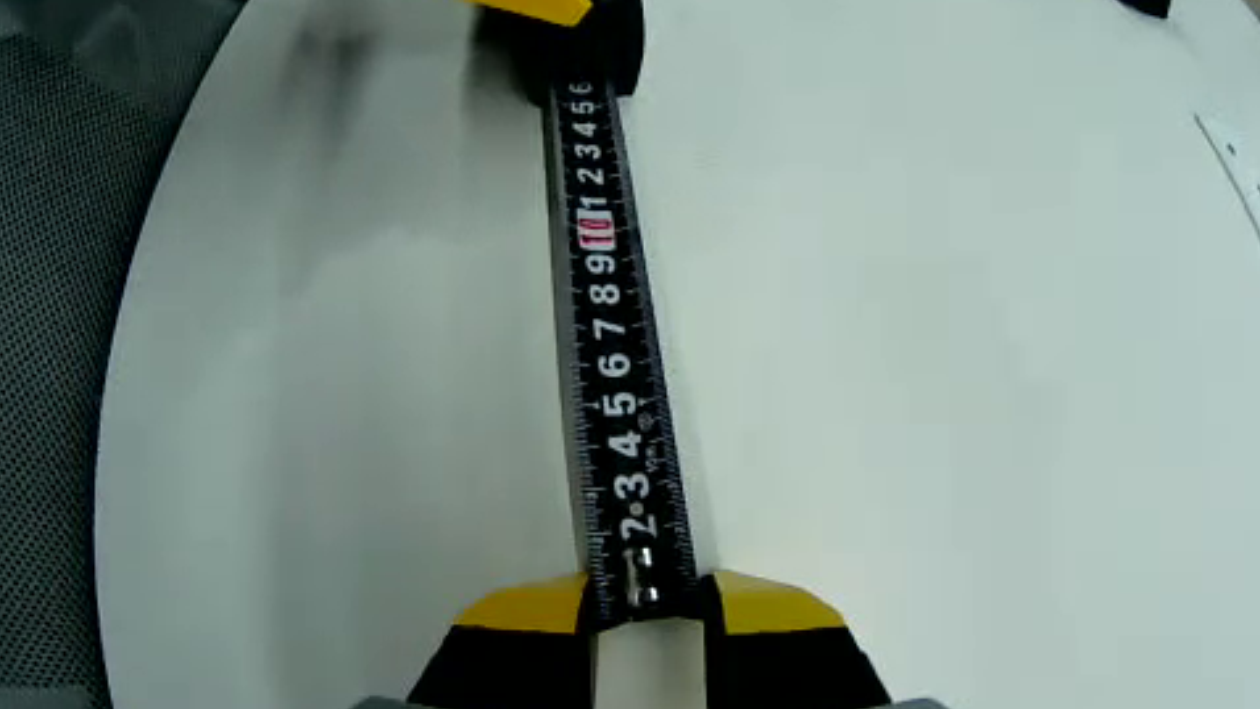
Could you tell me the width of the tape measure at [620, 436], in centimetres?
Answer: 2.4
